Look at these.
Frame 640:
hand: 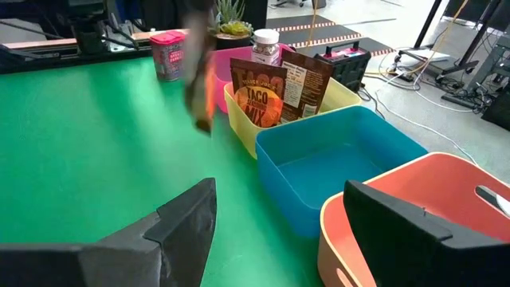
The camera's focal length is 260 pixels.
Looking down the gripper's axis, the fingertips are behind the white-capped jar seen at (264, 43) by 394 millimetres.
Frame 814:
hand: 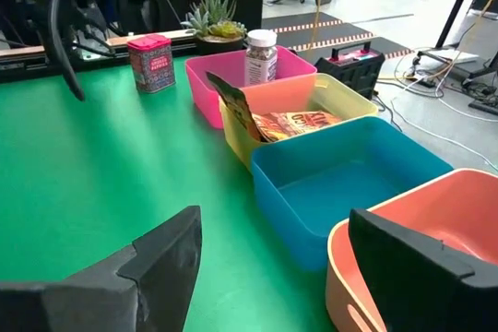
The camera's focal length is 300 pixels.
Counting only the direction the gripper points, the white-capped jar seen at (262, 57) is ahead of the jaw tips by 398 millimetres.
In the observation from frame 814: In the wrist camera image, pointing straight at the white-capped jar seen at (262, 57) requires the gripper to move up.
